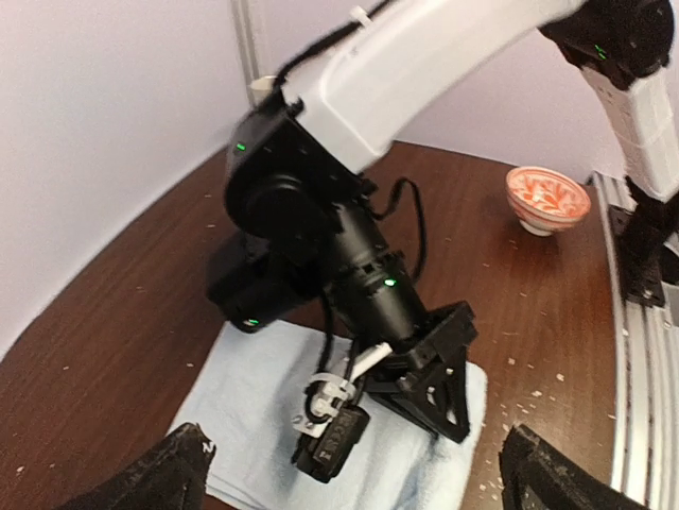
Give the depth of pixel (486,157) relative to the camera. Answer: around 63.6 centimeters
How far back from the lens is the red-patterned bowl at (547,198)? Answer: around 44.7 centimeters
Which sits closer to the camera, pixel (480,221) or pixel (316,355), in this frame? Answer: pixel (316,355)
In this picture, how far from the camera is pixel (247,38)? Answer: around 64.3 centimeters
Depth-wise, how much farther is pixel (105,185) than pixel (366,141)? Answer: around 29.9 centimeters
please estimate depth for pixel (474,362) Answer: around 31.4 centimeters
